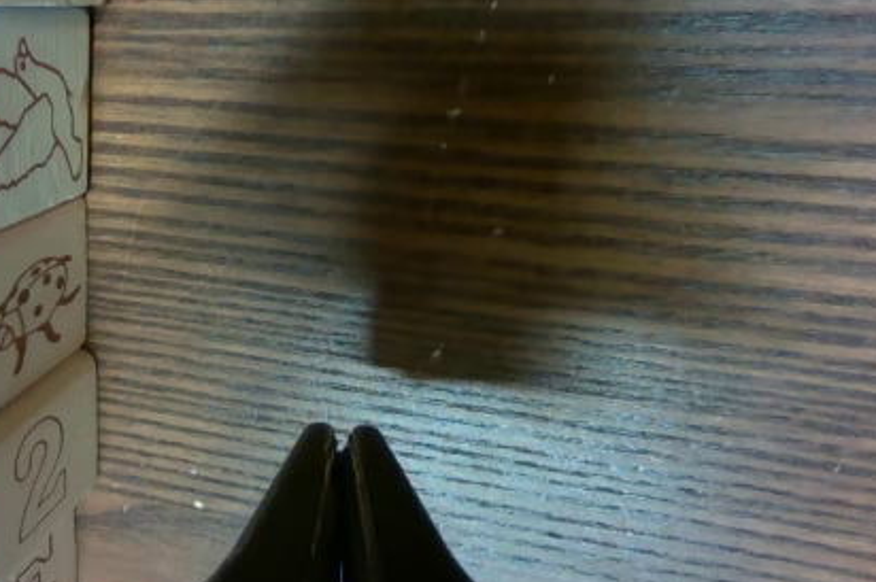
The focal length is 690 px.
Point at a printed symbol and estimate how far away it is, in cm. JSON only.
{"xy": [20, 96], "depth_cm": 9.4}
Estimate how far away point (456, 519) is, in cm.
11.4
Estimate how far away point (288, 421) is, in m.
0.118
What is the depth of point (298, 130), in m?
0.103
